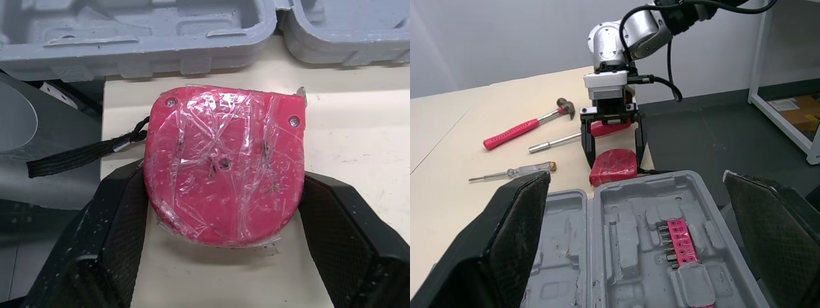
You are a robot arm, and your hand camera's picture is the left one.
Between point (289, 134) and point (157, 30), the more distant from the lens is point (157, 30).
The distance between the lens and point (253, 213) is 8 cm.
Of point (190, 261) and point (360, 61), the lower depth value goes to point (190, 261).
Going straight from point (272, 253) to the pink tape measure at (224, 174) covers 4 cm.
